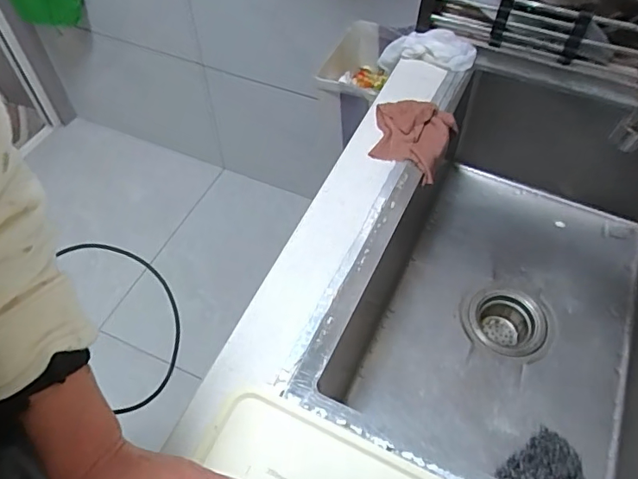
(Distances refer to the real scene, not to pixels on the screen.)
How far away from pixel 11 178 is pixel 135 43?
4.026ft

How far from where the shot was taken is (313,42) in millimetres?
1267

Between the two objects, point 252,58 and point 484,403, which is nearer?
point 484,403

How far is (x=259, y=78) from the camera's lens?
1.302 m

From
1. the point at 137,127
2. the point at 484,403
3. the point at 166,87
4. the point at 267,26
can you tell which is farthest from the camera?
the point at 137,127

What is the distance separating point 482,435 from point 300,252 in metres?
0.327

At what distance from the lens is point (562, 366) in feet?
2.197

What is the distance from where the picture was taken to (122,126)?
5.628 feet

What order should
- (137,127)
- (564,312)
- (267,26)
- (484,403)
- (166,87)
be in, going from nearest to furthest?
(484,403), (564,312), (267,26), (166,87), (137,127)

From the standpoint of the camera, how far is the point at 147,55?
4.619 feet

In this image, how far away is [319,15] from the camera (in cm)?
119.0

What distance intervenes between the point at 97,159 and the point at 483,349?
1494 mm

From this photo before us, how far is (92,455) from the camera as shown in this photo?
0.338 meters

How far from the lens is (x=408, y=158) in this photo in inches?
25.26

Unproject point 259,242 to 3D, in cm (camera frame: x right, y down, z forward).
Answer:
(-18.3, 0.9, 153.3)

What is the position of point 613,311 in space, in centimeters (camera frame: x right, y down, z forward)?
(42.2, 10.3, 71.0)

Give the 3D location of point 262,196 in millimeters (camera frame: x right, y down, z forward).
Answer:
(-181, -138, 1608)

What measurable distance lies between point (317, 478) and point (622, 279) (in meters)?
0.572

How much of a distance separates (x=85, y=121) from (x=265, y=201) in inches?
28.33

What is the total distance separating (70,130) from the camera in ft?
5.743

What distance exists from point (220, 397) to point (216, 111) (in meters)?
1.174

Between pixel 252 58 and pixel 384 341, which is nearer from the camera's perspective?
pixel 384 341

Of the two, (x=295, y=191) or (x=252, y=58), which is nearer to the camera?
(x=252, y=58)
